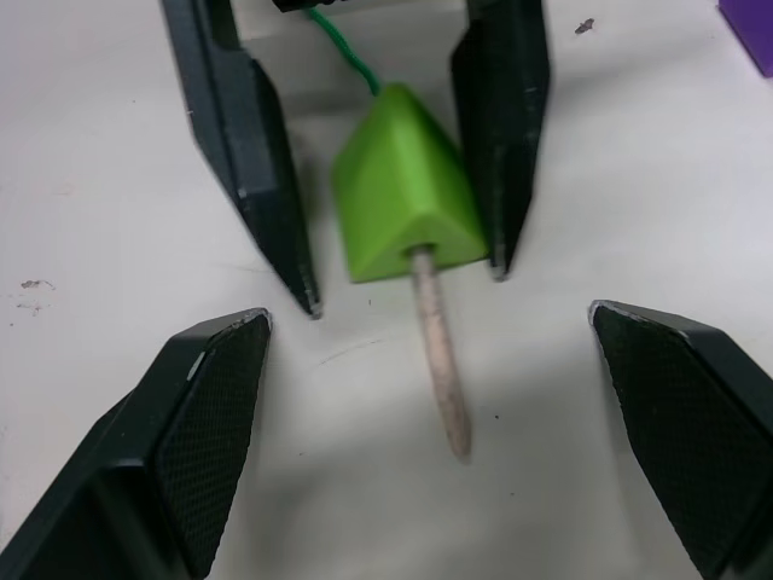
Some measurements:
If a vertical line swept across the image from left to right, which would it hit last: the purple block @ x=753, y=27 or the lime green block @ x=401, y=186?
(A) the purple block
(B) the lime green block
A
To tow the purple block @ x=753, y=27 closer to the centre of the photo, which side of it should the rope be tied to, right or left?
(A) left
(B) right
A
